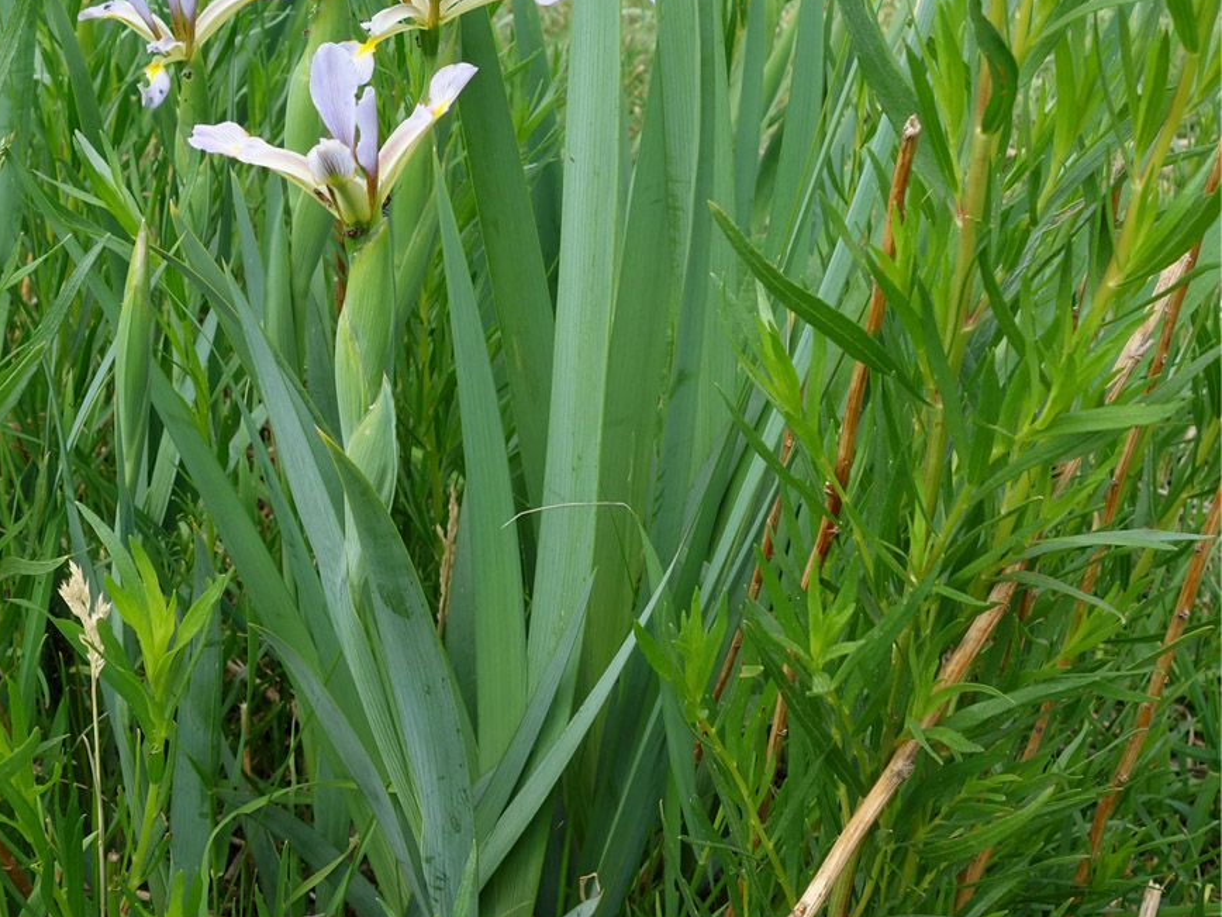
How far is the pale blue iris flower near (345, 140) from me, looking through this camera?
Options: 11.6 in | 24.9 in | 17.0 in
24.9 in
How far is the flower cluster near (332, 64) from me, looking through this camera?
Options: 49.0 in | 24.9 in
24.9 in
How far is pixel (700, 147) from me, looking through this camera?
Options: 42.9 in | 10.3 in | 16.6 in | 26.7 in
26.7 in
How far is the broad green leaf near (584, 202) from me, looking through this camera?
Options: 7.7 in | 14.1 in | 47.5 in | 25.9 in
25.9 in
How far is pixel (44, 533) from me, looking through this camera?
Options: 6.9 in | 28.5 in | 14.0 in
28.5 in
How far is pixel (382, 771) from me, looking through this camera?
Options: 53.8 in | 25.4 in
25.4 in
